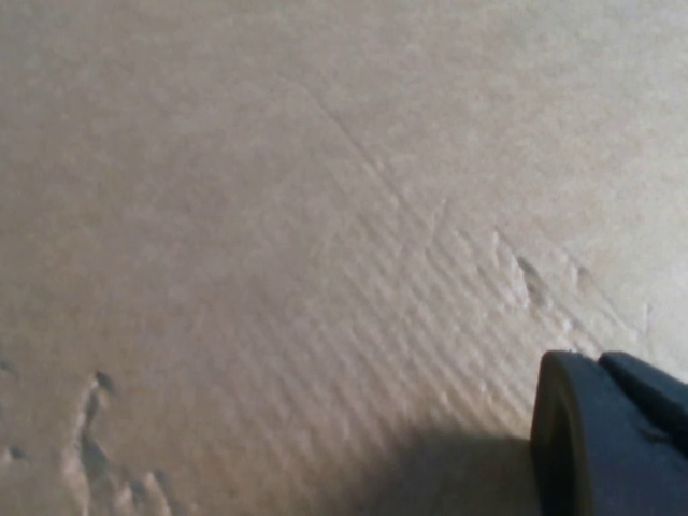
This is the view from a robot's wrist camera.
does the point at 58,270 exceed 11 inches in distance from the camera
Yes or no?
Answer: No.
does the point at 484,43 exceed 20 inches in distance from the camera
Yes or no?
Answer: No.
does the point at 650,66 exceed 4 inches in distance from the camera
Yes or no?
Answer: Yes.
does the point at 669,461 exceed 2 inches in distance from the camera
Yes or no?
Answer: Yes.
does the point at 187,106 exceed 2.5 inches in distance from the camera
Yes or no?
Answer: Yes.
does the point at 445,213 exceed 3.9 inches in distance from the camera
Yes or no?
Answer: Yes.
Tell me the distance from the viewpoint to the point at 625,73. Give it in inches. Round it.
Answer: 7 inches.
